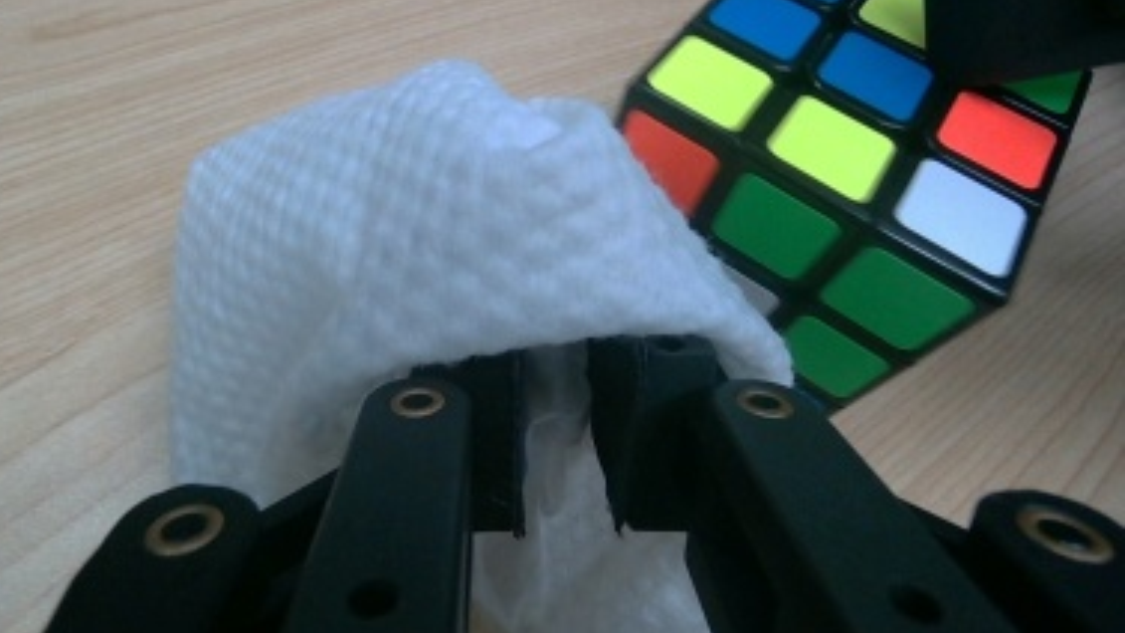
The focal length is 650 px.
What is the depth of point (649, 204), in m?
0.07
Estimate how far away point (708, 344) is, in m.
0.07
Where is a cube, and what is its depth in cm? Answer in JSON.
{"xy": [857, 177], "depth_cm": 8.9}
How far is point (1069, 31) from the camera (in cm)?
8.5
